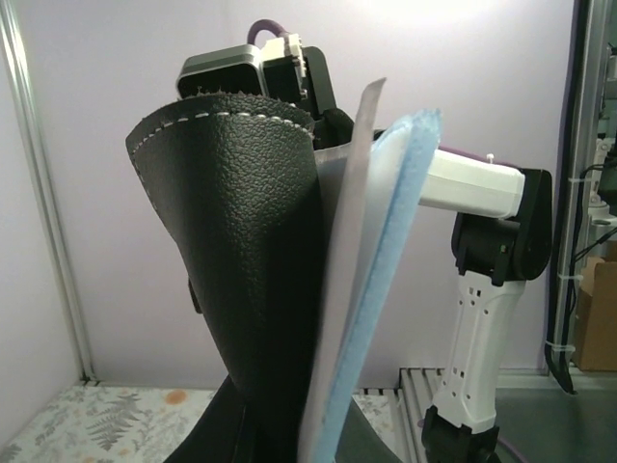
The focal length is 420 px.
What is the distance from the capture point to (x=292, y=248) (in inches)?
2.72

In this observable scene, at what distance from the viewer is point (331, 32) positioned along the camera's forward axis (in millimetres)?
721

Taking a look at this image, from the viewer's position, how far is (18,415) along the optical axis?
0.758 m

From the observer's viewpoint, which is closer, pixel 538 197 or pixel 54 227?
pixel 538 197

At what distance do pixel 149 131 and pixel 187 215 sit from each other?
0.051 ft

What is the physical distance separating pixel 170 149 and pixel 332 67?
28.66 inches

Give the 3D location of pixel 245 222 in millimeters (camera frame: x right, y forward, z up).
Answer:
(-10, 65, 1)

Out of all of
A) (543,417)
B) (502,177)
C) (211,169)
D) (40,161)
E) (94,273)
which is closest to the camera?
(211,169)

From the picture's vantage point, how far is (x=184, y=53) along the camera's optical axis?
746 millimetres

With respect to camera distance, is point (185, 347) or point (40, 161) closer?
point (40, 161)

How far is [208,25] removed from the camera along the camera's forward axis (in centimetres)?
72.9

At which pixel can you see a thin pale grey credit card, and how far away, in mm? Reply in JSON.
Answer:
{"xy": [349, 213], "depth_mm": 64}

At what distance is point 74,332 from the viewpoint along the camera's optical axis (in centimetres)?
91.7

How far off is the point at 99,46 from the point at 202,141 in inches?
33.43

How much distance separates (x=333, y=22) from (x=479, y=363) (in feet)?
1.894

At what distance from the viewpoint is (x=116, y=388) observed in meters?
0.878

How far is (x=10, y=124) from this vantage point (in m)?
0.754

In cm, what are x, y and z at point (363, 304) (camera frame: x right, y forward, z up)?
(0.8, 6.1, -1.0)
